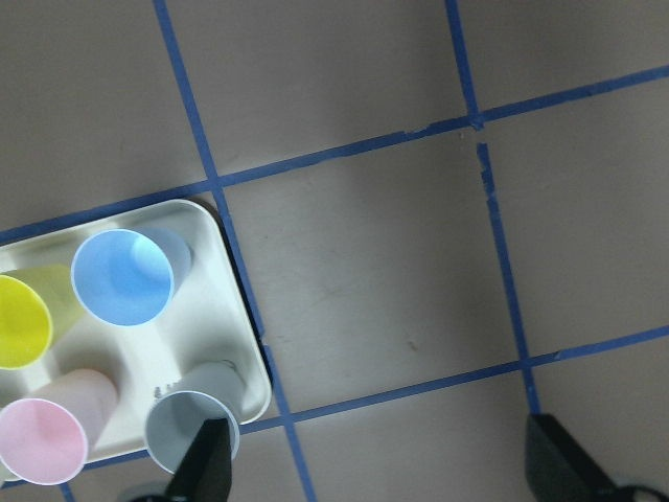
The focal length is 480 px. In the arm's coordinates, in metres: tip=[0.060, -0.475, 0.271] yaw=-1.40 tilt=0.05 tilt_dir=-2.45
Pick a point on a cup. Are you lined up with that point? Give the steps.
Cup: at (129, 272)
Where the gripper would land: (346, 269)
Gap right in the picture: about -0.184 m
Gap up in the picture: about 0.007 m
Picture right, in the arm's axes = (cos(yaw), sin(yaw)) = (cos(-1.40), sin(-1.40)) = (0.170, -0.985)
Picture up, in the arm's axes = (-sin(yaw), cos(yaw)) = (0.985, 0.170)
Move = gap right * picture right + gap up * picture up = -0.184 * (0.170, -0.985) + 0.007 * (0.985, 0.170) = (-0.024, 0.182) m
New position = tip + move = (0.060, -0.475) + (-0.024, 0.182) = (0.036, -0.293) m
Length of the move = sqrt((-0.024)^2 + 0.182^2) = 0.184 m
Lined up (within 0.02 m)? 0.184 >= 0.02, so no
